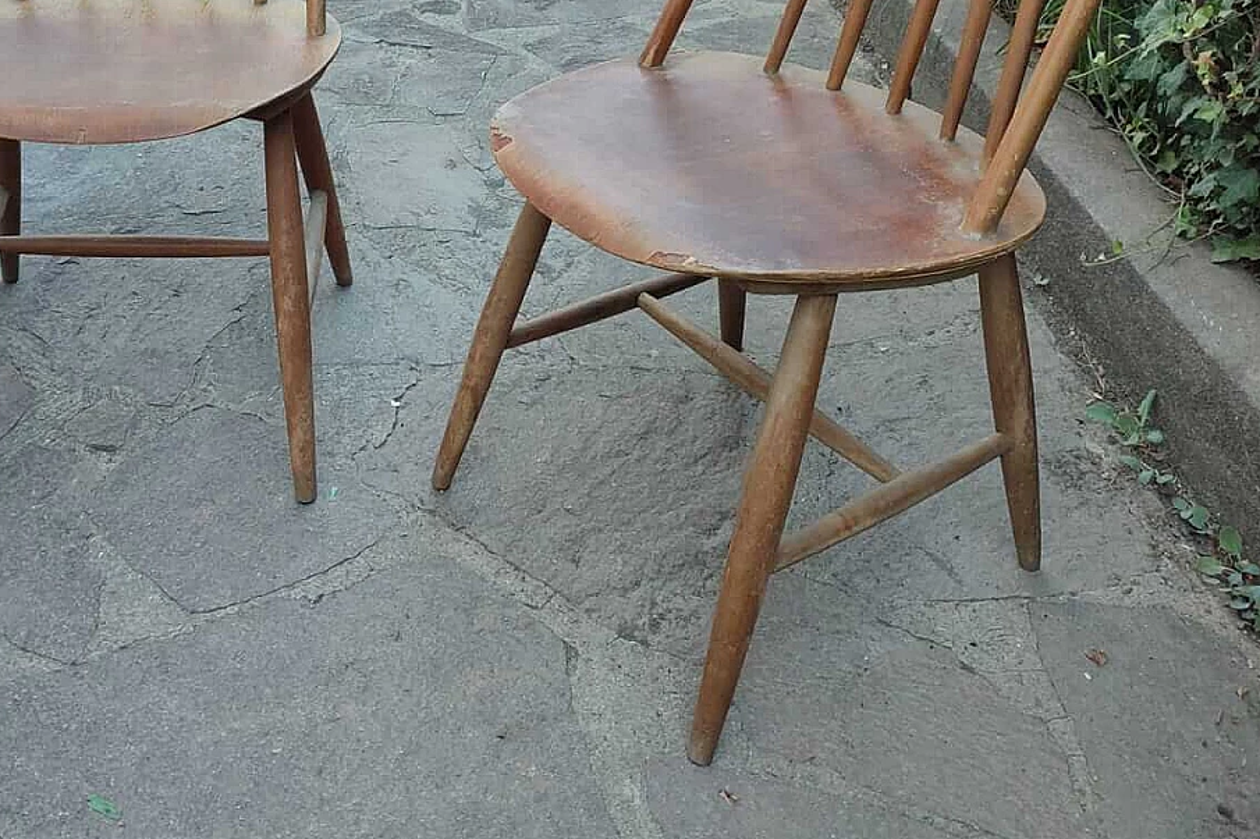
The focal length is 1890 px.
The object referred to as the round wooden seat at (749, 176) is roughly 0.44 metres long.
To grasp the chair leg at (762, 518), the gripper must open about 0.04 metres.
